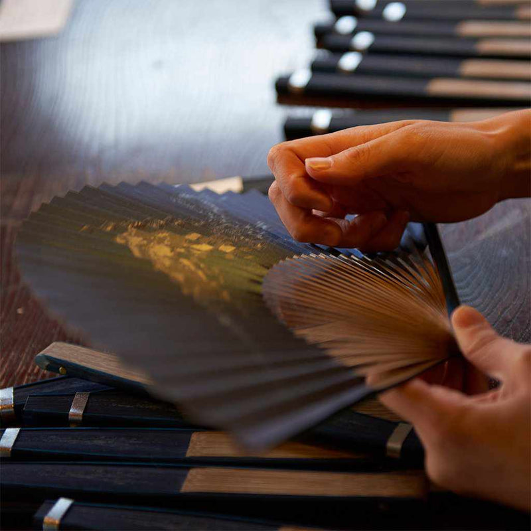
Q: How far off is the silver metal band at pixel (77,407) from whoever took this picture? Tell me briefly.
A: Along the camera's viewing axis, the silver metal band at pixel (77,407) is 54.0 centimetres out.
